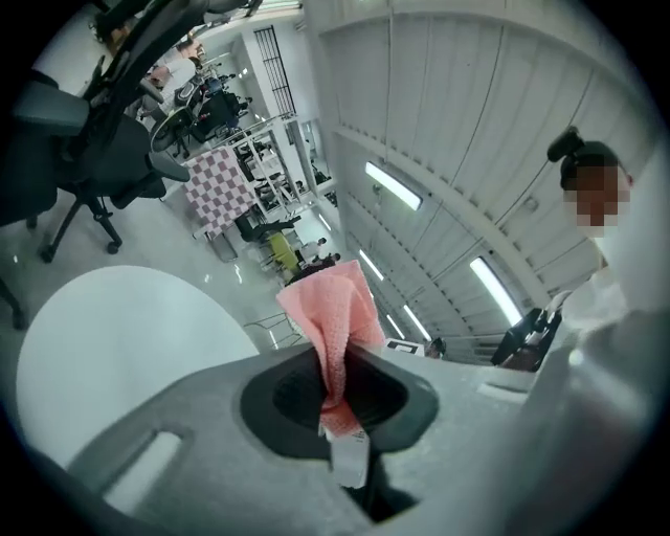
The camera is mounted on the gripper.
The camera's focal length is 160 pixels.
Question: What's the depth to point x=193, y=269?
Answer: ~1.138 m

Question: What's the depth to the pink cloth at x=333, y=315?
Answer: ~0.090 m

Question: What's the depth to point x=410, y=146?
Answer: ~1.764 m

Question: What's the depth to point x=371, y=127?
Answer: ~2.101 m

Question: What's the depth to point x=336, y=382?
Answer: ~0.086 m

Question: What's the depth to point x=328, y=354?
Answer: ~0.087 m

